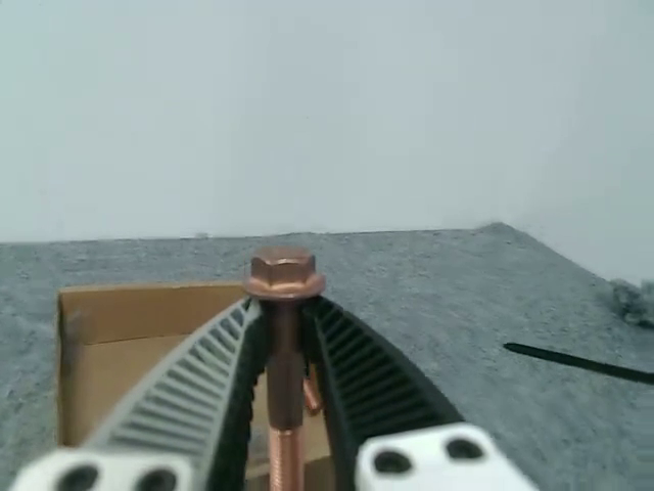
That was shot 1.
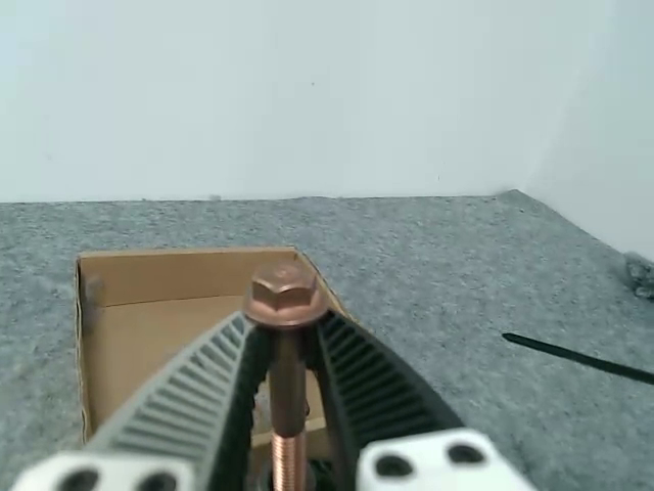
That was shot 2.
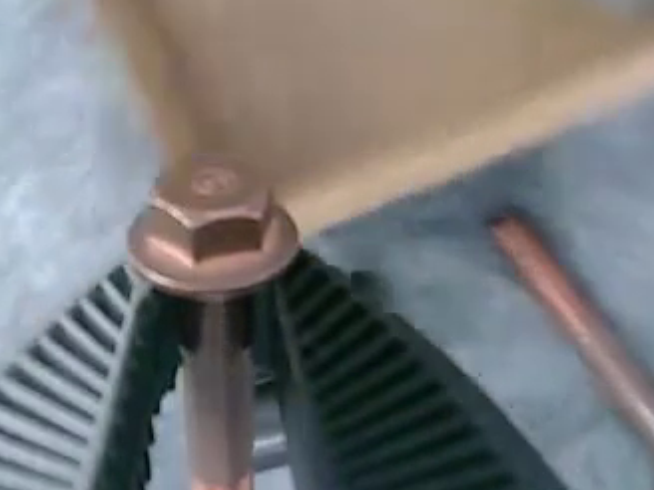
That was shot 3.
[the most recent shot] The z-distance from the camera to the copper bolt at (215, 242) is 10.9cm.
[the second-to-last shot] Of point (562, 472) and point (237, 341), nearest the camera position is point (237, 341).
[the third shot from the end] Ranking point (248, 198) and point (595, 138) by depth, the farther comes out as point (595, 138).
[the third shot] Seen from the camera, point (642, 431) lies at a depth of 19.3cm.
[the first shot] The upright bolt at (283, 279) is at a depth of 11.9cm.
